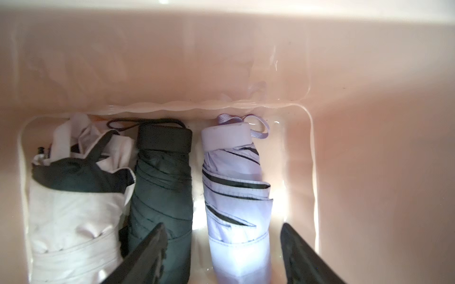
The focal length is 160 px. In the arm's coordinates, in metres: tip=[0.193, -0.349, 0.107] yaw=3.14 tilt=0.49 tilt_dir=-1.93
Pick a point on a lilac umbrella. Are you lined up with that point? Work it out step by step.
Lilac umbrella: at (234, 187)
Where the gripper would land: (210, 196)
Gap right in the image ≈ 0.022 m
Gap up in the image ≈ 0.009 m
Image right, in the arm's axes = (cos(yaw), sin(yaw)) = (cos(3.14), sin(3.14)) = (-1.000, 0.002)
Image up, in the arm's axes = (-sin(yaw), cos(yaw)) = (-0.002, -1.000)
Move = gap right × image right + gap up × image up = 0.022 × (-1.000, 0.002) + 0.009 × (-0.002, -1.000) = (-0.022, -0.009) m
New position = tip + move = (0.193, -0.349) + (-0.022, -0.009) = (0.171, -0.358) m
Length of the move = √((-0.022)² + (-0.009)²) = 0.024 m
Lined up (within 0.02 m)? 0.024 ≥ 0.02, so no
